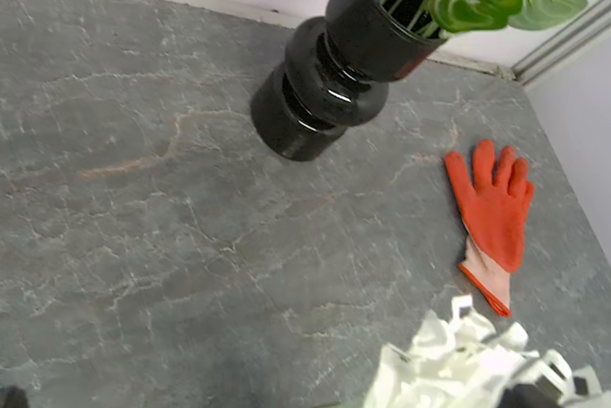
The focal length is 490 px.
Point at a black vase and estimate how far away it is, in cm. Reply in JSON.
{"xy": [352, 51], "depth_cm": 37.1}
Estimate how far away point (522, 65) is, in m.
0.816
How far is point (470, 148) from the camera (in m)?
0.644
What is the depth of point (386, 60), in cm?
36.7
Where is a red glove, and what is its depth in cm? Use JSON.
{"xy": [496, 196], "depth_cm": 59.5}
